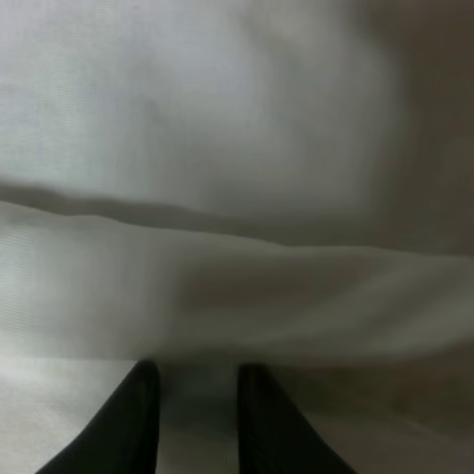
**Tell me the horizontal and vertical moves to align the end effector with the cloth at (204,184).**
0.00 meters right, then 0.04 meters up.

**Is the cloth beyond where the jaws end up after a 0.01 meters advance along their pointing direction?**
Yes.

